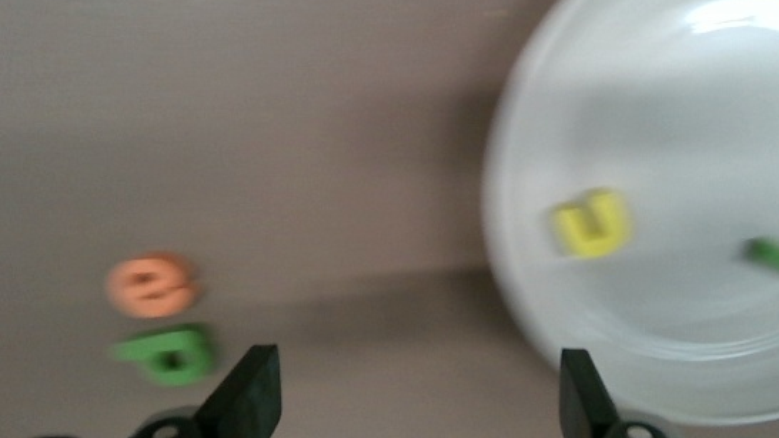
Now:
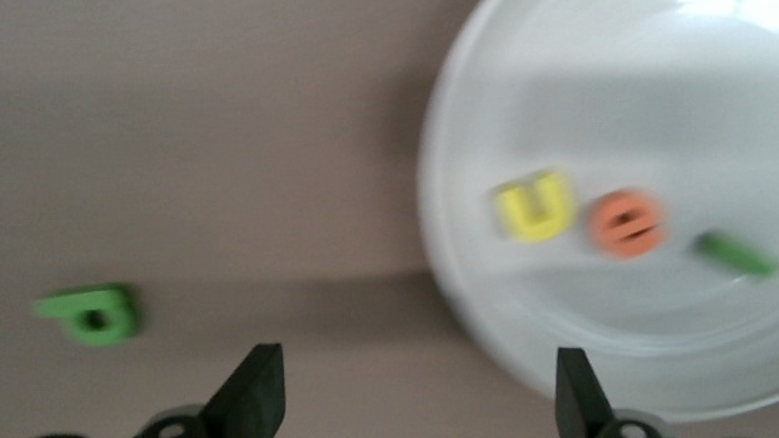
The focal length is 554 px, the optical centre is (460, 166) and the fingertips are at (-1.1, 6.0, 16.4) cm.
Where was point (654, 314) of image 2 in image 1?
[709, 320]
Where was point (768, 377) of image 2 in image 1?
out of view
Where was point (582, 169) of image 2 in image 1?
[637, 181]
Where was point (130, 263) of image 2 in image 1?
[201, 300]
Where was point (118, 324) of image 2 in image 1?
[195, 363]
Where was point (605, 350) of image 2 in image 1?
[664, 357]
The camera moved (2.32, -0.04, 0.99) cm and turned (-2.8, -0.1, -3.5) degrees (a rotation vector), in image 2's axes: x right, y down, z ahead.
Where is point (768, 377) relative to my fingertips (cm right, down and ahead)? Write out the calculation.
Same point in image 1: out of view, so can't triangulate
Depth by eye: about 22.0 cm
Right of the camera: about 12.4 cm
Down from the camera: about 8.5 cm
Offset = (right, down, depth) - fingertips = (12.4, 8.5, 22.0) - (-1.1, 6.0, 16.4) = (13.5, 2.5, 5.6) cm
Would closing now pinch that exact spot? no
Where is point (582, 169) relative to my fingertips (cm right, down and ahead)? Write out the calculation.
Same point in image 1: (637, 181)
Lens distortion: small
Without the rotation = (637, 181) rotated by (2.8, 0.1, 3.5) degrees = (638, 165)
Shift in x = 638 - 582 = 56 px
Pixels from centre = 638 - 460 = 178 px
Depth = (focal length * move right - pixels from centre * move ahead) / shift = (554 * 2.32 - 178 * 0.99) / 56 = (1285.28 - 176.22) / 56 = 1109.06 / 56 = 19.8 cm
Right of the camera = (x - centre x) * depth / focal length = (582 - 460) * 19.8 / 554 = 4.4 cm
Down from the camera = (y - centre y) * depth / focal length = (169 - 166) * 19.8 / 554 = 0.1 cm
Offset = (right, down, depth) - fingertips = (4.4, 0.1, 19.8) - (-1.1, 6.0, 16.4) = (5.5, -5.9, 3.4) cm
Would closing now pinch that exact spot? no
